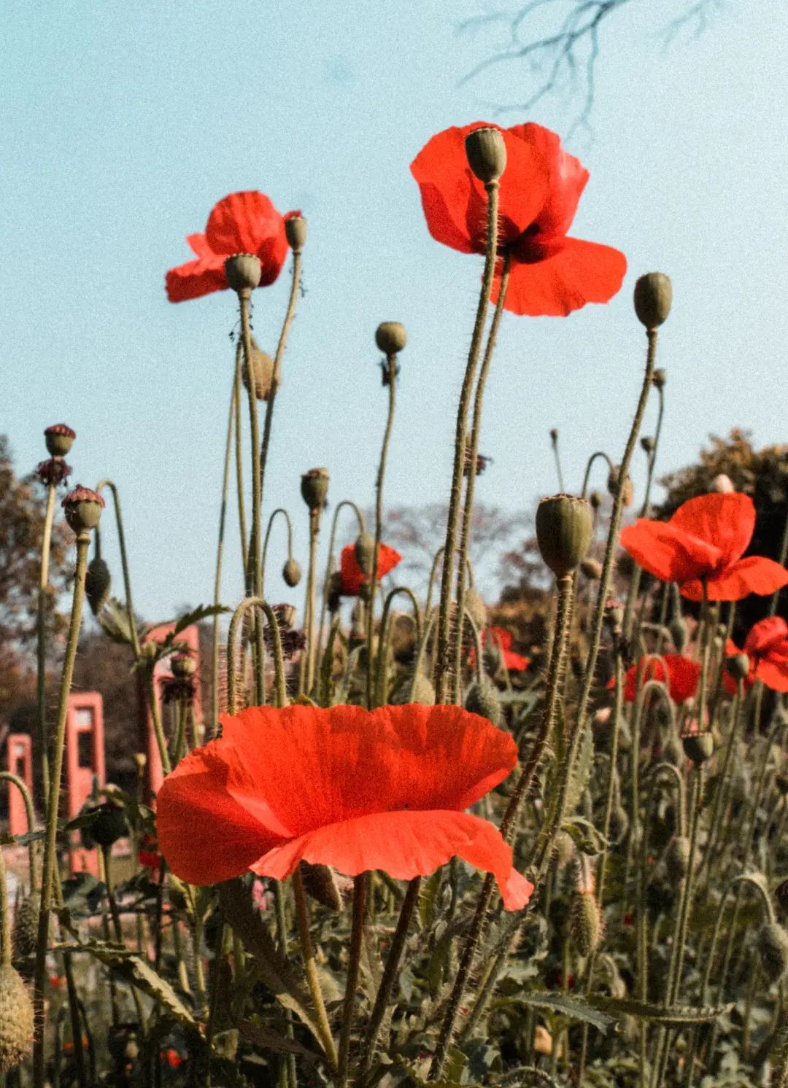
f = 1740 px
[request] The red poppy flower located at (340,795) — depth?
[reply] 38.6 cm
[request] So how far away from us is the poppy seed pod located at (562,532) in this picture?
[reply] 40.4 cm
[request] What's the camera's distance to the crinkled petal located at (403,849)?
[reply] 36.1 cm
[request] Figure out whether point (532,243) or point (430,733) is nearer the camera.
[reply] Point (430,733)
[request] From the viewpoint of this shot, is point (322,725) under 60 cm away? Write 1 for yes and 0 for no.
[reply] 1
